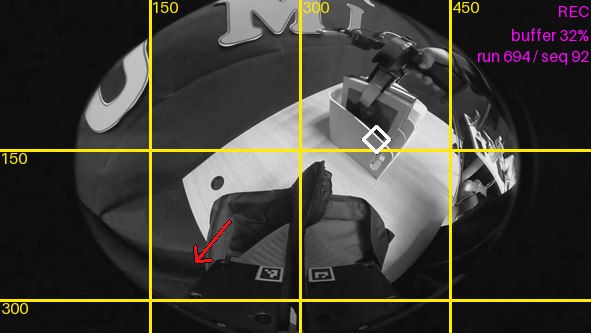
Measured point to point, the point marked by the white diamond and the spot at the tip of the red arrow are 745 mm apart.
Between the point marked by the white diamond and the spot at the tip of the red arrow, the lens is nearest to the point marked by the white diamond.
